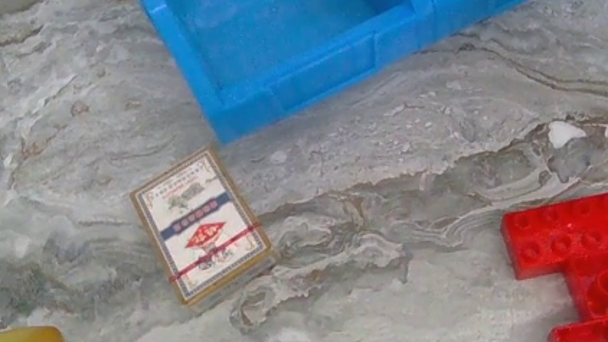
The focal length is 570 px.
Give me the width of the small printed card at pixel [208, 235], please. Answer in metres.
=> 0.056 meters
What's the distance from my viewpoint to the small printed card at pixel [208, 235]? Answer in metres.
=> 0.329 meters
